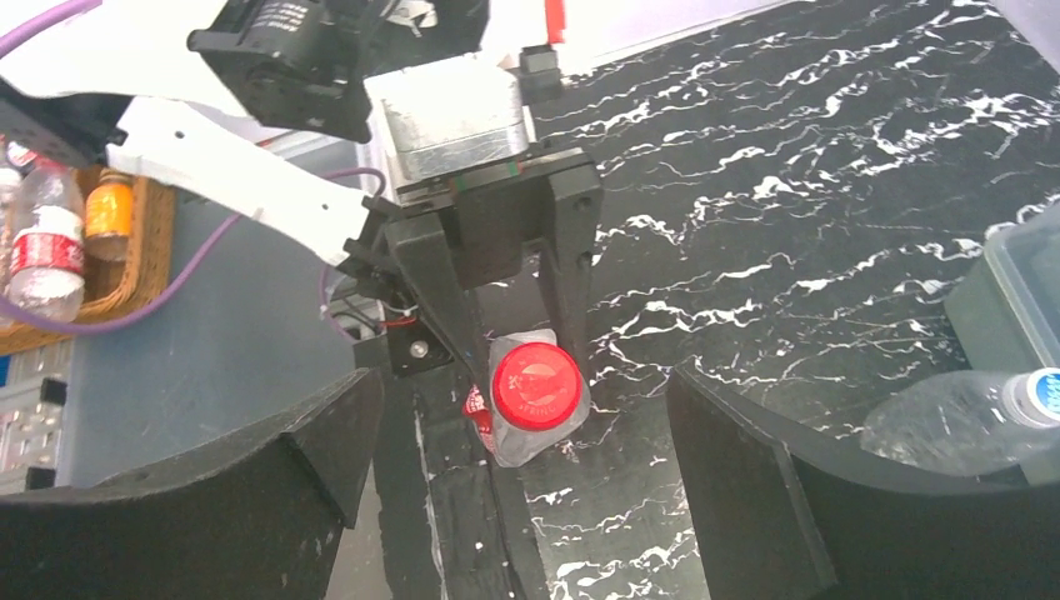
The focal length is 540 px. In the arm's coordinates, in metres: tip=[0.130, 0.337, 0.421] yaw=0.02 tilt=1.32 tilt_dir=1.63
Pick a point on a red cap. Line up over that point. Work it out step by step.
Red cap: pixel (535, 378)
Going straight down, the gripper lands at: (545, 413)
Error right in the picture ≈ -0.003 m
Error up in the picture ≈ 0.012 m
Picture right, in the arm's axes = (cos(yaw), sin(yaw)) = (cos(0.02), sin(0.02)) = (1.000, 0.020)
Picture up, in the arm's axes = (-sin(yaw), cos(yaw)) = (-0.020, 1.000)
Move = error right × picture right + error up × picture up = -0.003 × (1.000, 0.020) + 0.012 × (-0.020, 1.000) = (-0.003, 0.012) m
New position = tip + move = (0.130, 0.337) + (-0.003, 0.012) = (0.127, 0.349) m
Distance to move = √((-0.003)² + 0.012²) = 0.012 m
Lined up to begin with (within 0.02 m)? 0.012 < 0.02, so yes
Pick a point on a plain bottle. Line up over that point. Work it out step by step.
Plain bottle: pixel (973, 419)
Going straight down, the gripper lands at: (545, 413)
Error right in the picture ≈ 0.248 m
Error up in the picture ≈ 0.031 m
Picture right, in the arm's axes = (cos(yaw), sin(yaw)) = (cos(0.02), sin(0.02)) = (1.000, 0.020)
Picture up, in the arm's axes = (-sin(yaw), cos(yaw)) = (-0.020, 1.000)
Move = error right × picture right + error up × picture up = 0.248 × (1.000, 0.020) + 0.031 × (-0.020, 1.000) = (0.247, 0.036) m
New position = tip + move = (0.130, 0.337) + (0.247, 0.036) = (0.377, 0.373) m
Distance to move = √(0.247² + 0.036²) = 0.250 m
Lined up to begin with (within 0.02 m)? 0.250 ≥ 0.02, so no
